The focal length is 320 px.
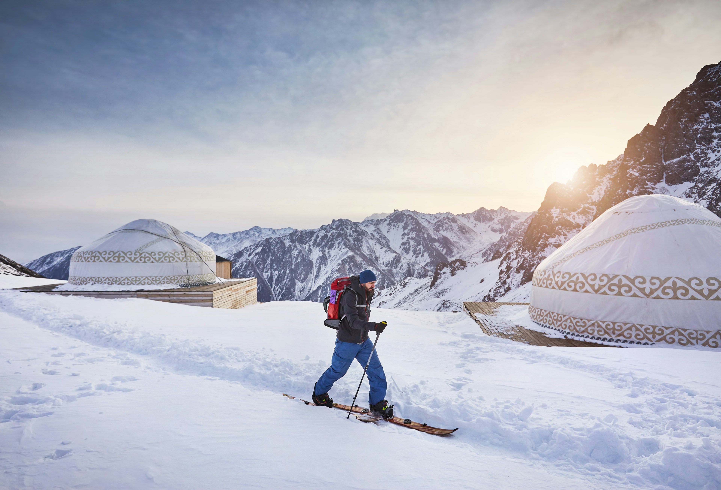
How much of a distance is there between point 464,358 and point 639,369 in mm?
2629

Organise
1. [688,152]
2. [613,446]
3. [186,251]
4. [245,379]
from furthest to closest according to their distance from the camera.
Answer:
[688,152] → [186,251] → [245,379] → [613,446]

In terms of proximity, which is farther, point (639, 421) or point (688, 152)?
point (688, 152)

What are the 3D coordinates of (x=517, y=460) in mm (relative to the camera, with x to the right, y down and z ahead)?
(1389, 1907, 2830)

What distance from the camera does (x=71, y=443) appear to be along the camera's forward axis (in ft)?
7.96

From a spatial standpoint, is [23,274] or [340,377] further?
[23,274]

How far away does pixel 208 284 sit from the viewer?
619 inches

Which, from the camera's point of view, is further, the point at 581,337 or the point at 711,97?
the point at 711,97

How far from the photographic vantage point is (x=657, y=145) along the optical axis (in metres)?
56.8

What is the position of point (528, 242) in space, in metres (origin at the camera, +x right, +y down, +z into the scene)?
(34.54, -0.46, 65.75)

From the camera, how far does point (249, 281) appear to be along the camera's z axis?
1803cm

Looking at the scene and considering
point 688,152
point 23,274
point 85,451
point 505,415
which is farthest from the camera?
point 688,152

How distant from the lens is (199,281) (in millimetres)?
15273

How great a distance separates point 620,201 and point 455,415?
7240cm

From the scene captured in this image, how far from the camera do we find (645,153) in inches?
2283

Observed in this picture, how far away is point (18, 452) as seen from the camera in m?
2.27

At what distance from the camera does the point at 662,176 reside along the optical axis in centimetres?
5422

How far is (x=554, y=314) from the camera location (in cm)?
865

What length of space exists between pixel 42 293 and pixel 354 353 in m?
14.5

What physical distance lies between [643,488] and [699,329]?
6702mm

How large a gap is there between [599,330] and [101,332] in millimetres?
11038

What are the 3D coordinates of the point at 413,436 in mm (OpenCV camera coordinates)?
(521, 1872, 3127)

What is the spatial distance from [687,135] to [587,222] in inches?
783
